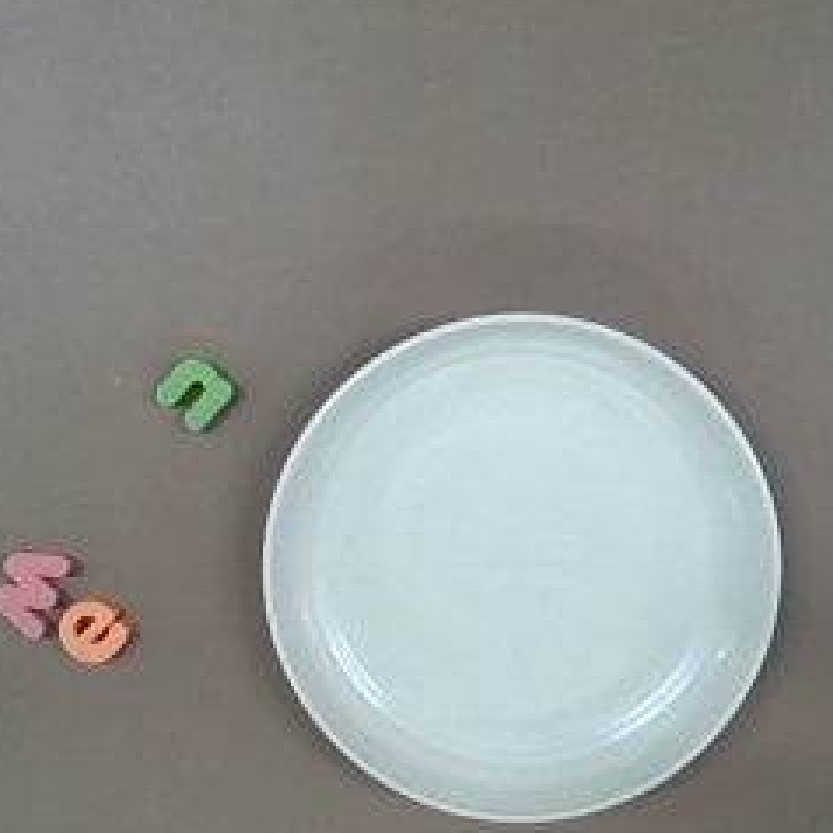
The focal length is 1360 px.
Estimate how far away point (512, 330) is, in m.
0.512
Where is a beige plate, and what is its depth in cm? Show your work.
Pixel: (523, 565)
Edge pixels: (260, 570), (782, 570)
Apparent size = 782 − 260 = 522 px
True size ≈ 20.0 cm
Depth = focal length × true size ÷ apparent size = 1360 × 20.0 ÷ 522 = 52.1 cm
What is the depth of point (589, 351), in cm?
51.6
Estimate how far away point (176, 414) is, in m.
0.534
